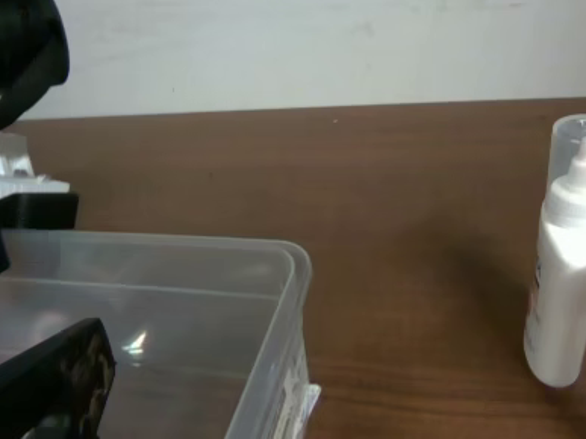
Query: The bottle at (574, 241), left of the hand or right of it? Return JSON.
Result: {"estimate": "right"}
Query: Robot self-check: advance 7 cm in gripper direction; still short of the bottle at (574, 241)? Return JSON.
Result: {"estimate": true}
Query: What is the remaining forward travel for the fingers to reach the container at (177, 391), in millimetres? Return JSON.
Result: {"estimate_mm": 132}
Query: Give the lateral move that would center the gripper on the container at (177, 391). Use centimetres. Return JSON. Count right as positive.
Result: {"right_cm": -9.9}
